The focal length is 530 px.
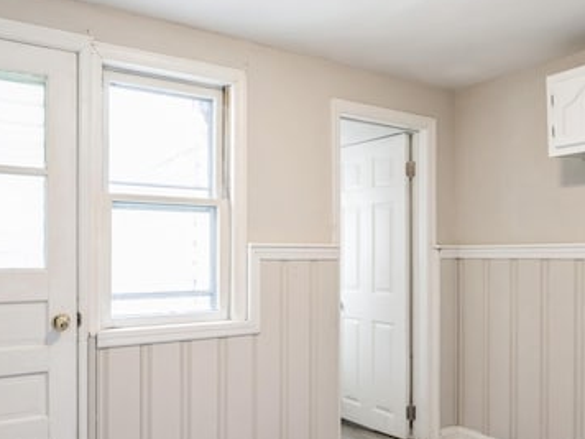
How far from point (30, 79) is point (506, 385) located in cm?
298

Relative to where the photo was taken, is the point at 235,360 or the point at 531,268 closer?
the point at 235,360

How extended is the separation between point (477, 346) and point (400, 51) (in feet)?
6.02

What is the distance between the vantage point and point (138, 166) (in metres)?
2.44

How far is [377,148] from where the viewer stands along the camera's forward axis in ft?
12.0

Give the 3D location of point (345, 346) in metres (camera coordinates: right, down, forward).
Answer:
(0.39, 0.94, 3.87)

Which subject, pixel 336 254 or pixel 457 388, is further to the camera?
pixel 457 388

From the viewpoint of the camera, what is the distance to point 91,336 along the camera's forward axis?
7.10 ft

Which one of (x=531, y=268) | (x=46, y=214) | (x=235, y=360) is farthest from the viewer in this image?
(x=531, y=268)

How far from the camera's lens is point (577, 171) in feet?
9.52

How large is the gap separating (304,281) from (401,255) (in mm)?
965

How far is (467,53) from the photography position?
2.91m

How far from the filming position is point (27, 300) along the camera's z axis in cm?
205

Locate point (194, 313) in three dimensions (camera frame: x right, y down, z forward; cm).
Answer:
(-48, 46, 251)

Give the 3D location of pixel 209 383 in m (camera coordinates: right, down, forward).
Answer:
(-0.40, 0.78, 2.44)

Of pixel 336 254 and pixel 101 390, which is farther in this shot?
pixel 336 254

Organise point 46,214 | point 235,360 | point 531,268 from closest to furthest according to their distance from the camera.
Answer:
point 46,214
point 235,360
point 531,268

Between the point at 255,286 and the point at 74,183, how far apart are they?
971mm

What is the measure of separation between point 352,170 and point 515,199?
1143 mm

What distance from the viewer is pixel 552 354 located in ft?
9.55

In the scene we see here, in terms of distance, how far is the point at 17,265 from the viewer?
2.04 metres

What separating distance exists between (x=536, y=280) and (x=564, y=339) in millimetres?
348

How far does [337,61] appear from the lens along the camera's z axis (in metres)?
2.98
